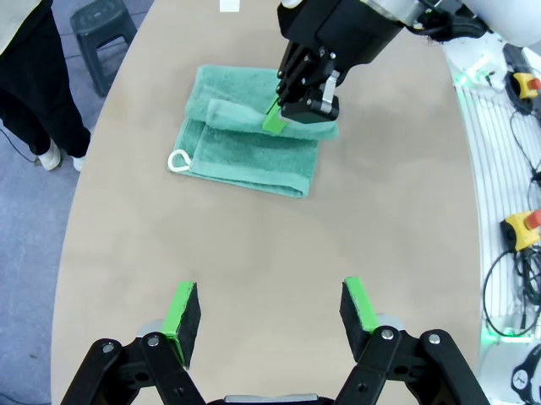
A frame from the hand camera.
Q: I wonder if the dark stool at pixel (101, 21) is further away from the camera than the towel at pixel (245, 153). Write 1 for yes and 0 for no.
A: 1
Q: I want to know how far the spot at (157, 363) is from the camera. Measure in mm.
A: It's roughly 82 millimetres from the lens.
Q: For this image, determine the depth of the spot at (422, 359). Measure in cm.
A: Estimated at 8.5 centimetres.
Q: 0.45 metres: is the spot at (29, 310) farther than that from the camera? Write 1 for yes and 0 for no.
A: 1
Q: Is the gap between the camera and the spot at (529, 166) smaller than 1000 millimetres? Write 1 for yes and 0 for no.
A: 1
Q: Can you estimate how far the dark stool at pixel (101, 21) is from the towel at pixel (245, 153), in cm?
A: Roughly 122.3 centimetres in a straight line.
